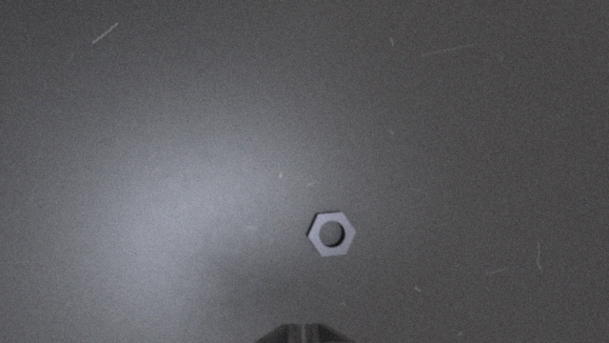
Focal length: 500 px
1. I'd like to know the vertical offset, gripper frame, from my fingers' line to the spot at pixel (x=275, y=130). Reply in plain English.
Offset is 2.9 cm up.
2. Which way and how far, on each of its three axes, should the hand travel to reach the spot at pixel (x=360, y=94)? Reply in plain English.
It's 2.9 cm right, 4.4 cm up and 12.7 cm forward.
3. In which direction and by how much should the end effector translate sideways to align with the nut? Reply in plain English.
Looks like 1.9 cm right.
